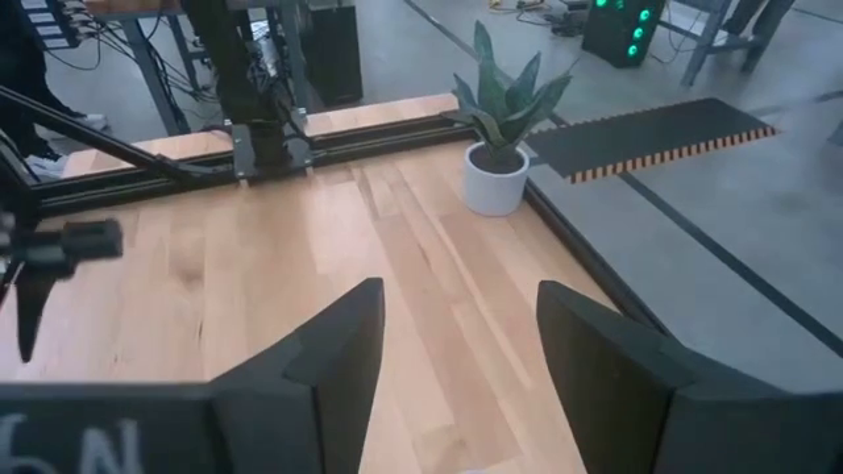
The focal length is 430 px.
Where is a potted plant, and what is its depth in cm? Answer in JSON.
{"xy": [507, 109], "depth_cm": 55.8}
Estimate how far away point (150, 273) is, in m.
0.564
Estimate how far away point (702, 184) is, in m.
2.202
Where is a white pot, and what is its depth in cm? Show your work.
Location: (493, 190)
Edges: (464, 175), (525, 186)
Apparent span = √((525 − 464)² + (186 − 175)²) = 62 px
True span ≈ 9.2 cm
Distance from the camera = focal length × true span ÷ apparent span = 430 × 9.2 ÷ 62 = 63.8 cm
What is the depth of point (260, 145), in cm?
69.7
